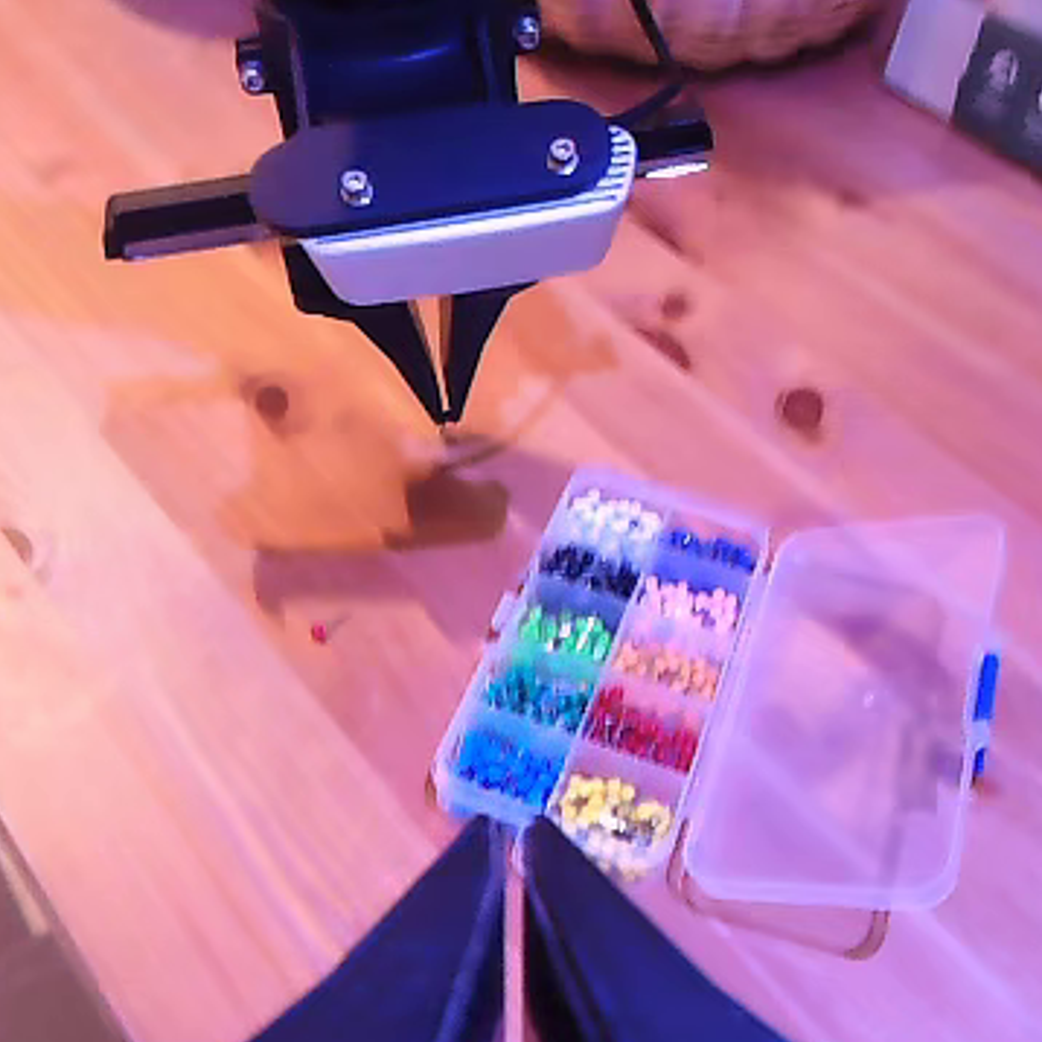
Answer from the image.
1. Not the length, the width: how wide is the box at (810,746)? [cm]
13.1 cm
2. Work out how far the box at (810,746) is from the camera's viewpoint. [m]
0.369 m
